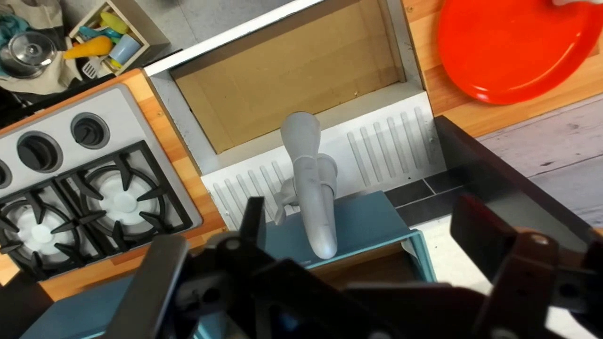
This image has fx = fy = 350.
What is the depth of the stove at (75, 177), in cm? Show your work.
Physical size: about 22.2 cm
Endpoints: (48, 114), (109, 255)
Size in pixels = sqrt((109 - 48)^2 + (255 - 114)^2) = 154 px
Depth = focal length * physical size / size in pixels = 350 * 22.2 / 154 = 50.5 cm
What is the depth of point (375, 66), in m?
0.509
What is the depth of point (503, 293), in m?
0.083
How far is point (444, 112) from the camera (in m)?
0.429
